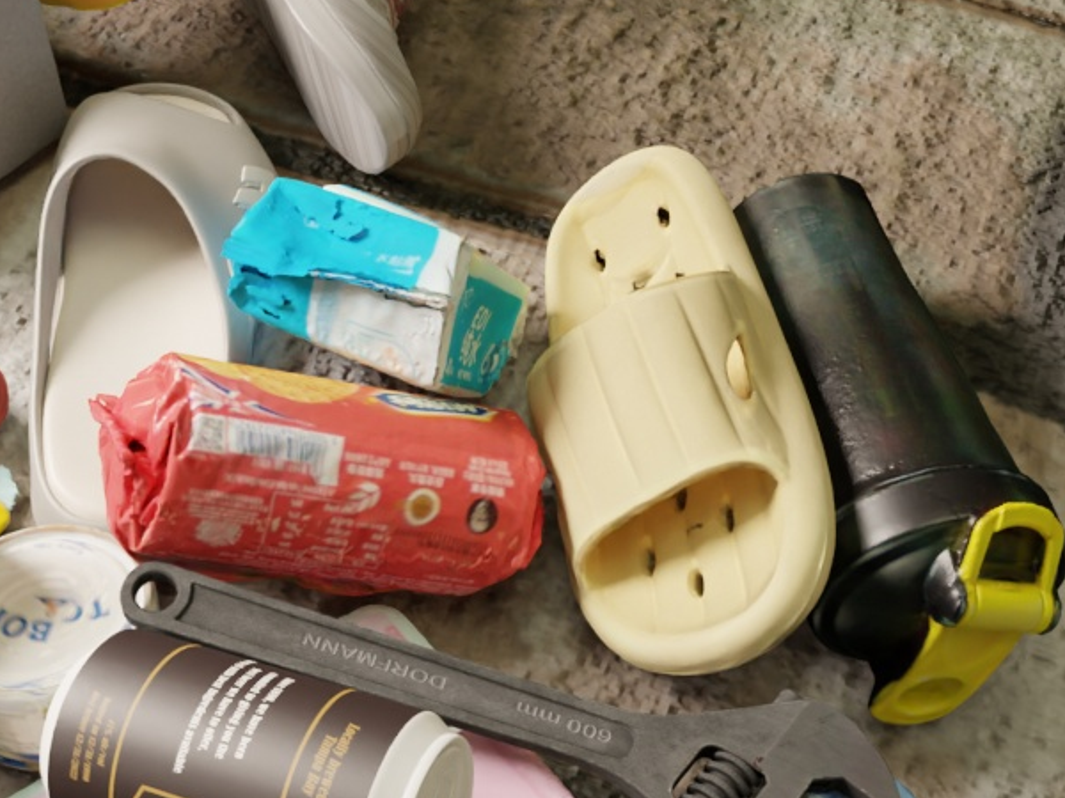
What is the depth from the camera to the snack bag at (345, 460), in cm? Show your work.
Opposite edges: (97, 446), (544, 523)
Actual size across the line of sight ~ 17.0 cm
Size in the image = sqrt((544 - 97)**2 + (523 - 446)**2) = 454 px
Focal length ~ 1630 px
Distance from the camera = focal length * actual size / size in the image = 1630 * 17.0 / 454 = 61.0 cm
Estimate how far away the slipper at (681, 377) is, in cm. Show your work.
Opposite edges: (608, 164), (738, 666)
Actual size across the line of sight ~ 20.3 cm
Size in the image = sqrt((738 - 608)**2 + (666 - 164)**2) = 519 px
Distance from the camera = focal length * actual size / size in the image = 1630 * 20.3 / 519 = 63.8 cm
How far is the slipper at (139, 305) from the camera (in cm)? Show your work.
Opposite edges: (159, 83), (105, 530)
Actual size across the line of sight ~ 19.0 cm
Size in the image = sqrt((159 - 105)**2 + (530 - 83)**2) = 450 px
Distance from the camera = focal length * actual size / size in the image = 1630 * 19.0 / 450 = 68.8 cm
